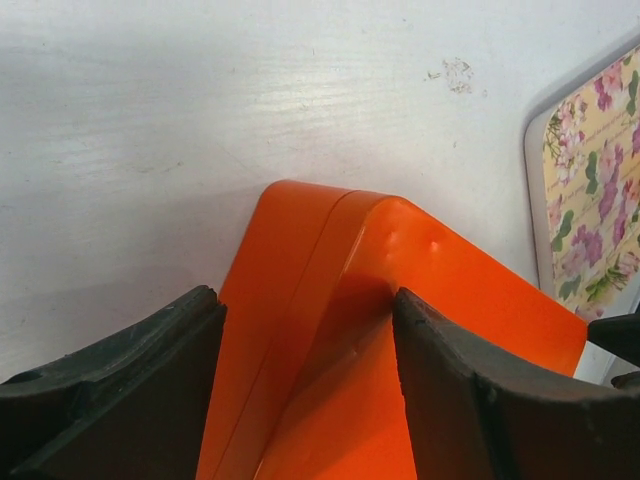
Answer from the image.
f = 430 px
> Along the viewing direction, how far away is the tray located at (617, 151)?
about 37.2 centimeters
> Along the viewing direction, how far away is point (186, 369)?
about 11.2 centimeters
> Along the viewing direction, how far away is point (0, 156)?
about 13.0 centimeters
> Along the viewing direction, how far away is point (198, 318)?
about 12.3 centimeters
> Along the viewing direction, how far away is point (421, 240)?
about 14.7 centimeters
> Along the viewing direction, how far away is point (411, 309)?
about 12.0 centimeters
